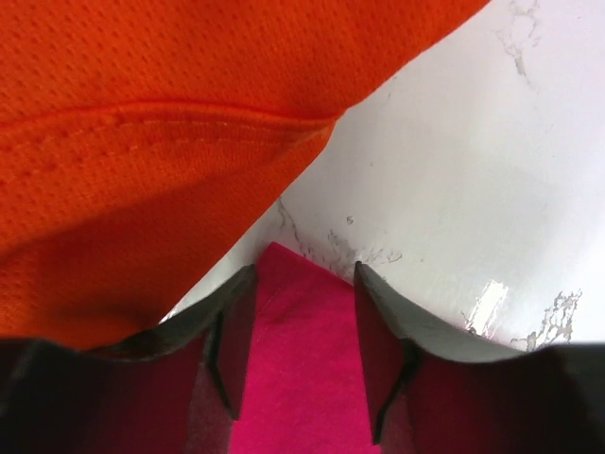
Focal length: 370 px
distance from camera to the surface at column 578, row 43 - 0.145 metres.
camera range to the surface at column 544, row 129 - 0.152 metres.
3D distance between the surface at column 367, row 181 and the surface at column 544, row 129 - 0.077 metres.
